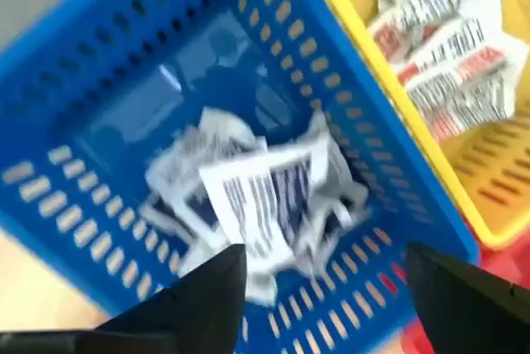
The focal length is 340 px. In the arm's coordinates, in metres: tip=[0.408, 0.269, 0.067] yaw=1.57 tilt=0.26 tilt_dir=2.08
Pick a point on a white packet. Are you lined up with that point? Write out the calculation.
White packet: pixel (261, 186)
Where the gripper would land: (302, 228)
Gap right in the image ≈ -0.016 m
Gap up in the image ≈ 0.018 m
Image right, in the arm's axes = (cos(yaw), sin(yaw)) = (cos(1.57), sin(1.57)) = (0.001, 1.000)
Image up, in the arm's axes = (-sin(yaw), cos(yaw)) = (-1.000, 0.001)
Move = gap right · image right + gap up · image up = -0.016 · (0.001, 1.000) + 0.018 · (-1.000, 0.001) = (-0.018, -0.016) m
Goal = tip + move = (0.408, 0.269) + (-0.018, -0.016) = (0.390, 0.253) m
Length of the move = √((-0.018)² + (-0.016)²) = 0.024 m
Lined up (within 0.02 m)? 0.024 ≥ 0.02, so no
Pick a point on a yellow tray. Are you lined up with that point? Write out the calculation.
Yellow tray: pixel (511, 165)
Where the gripper would land: (302, 228)
Gap right in the image ≈ 0.096 m
Gap up in the image ≈ 0.022 m
Image right, in the arm's axes = (cos(yaw), sin(yaw)) = (cos(1.57), sin(1.57)) = (0.001, 1.000)
Image up, in the arm's axes = (-sin(yaw), cos(yaw)) = (-1.000, 0.001)
Move = gap right · image right + gap up · image up = 0.096 · (0.001, 1.000) + 0.022 · (-1.000, 0.001) = (-0.022, 0.096) m
Goal = tip + move = (0.408, 0.269) + (-0.022, 0.096) = (0.386, 0.365) m
Length of the move = √((-0.022)² + 0.096²) = 0.098 m
Lined up (within 0.02 m)? 0.098 ≥ 0.02, so no
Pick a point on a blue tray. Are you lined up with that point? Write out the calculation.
Blue tray: pixel (75, 106)
Where the gripper would land: (302, 228)
Gap right in the image ≈ -0.082 m
Gap up in the image ≈ 0.047 m
Image right, in the arm's axes = (cos(yaw), sin(yaw)) = (cos(1.57), sin(1.57)) = (0.001, 1.000)
Image up, in the arm's axes = (-sin(yaw), cos(yaw)) = (-1.000, 0.001)
Move = gap right · image right + gap up · image up = -0.082 · (0.001, 1.000) + 0.047 · (-1.000, 0.001) = (-0.047, -0.082) m
Goal = tip + move = (0.408, 0.269) + (-0.047, -0.082) = (0.361, 0.187) m
Length of the move = √((-0.047)² + (-0.082)²) = 0.095 m
Lined up (within 0.02 m)? 0.095 ≥ 0.02, so no
